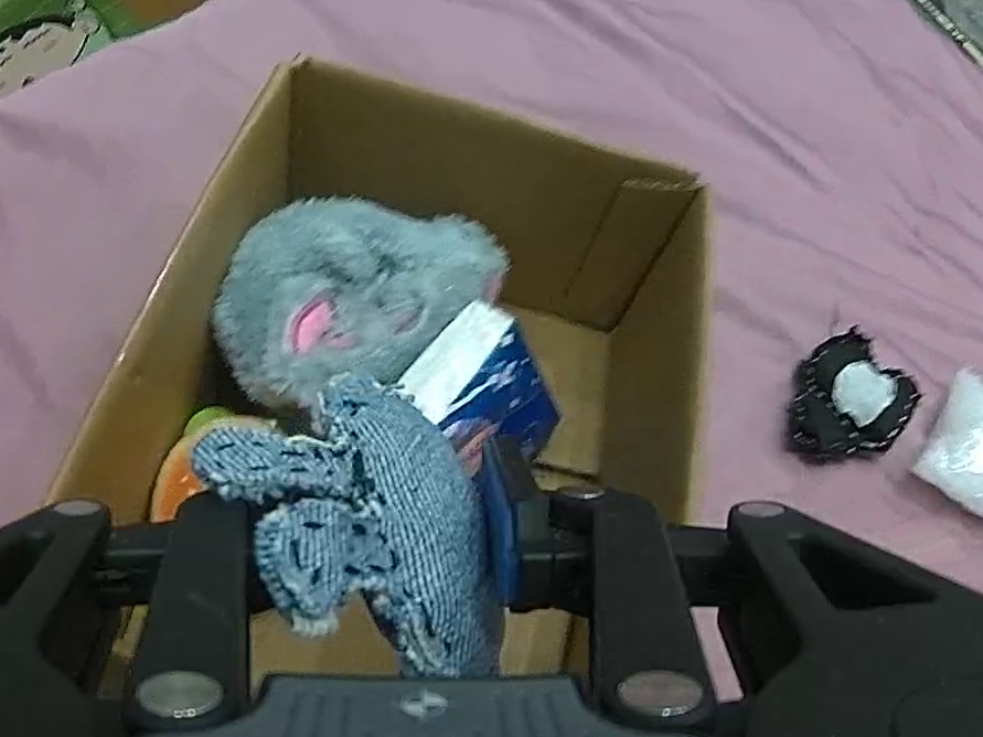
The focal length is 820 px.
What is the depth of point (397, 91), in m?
0.276
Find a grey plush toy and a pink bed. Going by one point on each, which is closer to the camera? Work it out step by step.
Grey plush toy: at (353, 296), depth ≈ 26.2 cm
Pink bed: at (541, 20), depth ≈ 46.1 cm
Comparison: 26.2 < 46.1
Closer: grey plush toy
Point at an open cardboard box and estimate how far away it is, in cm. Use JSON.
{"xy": [662, 318], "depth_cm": 27.1}
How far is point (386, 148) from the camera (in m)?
0.292
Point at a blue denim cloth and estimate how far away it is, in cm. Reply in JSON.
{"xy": [364, 516], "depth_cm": 11.0}
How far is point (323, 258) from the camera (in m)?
0.260
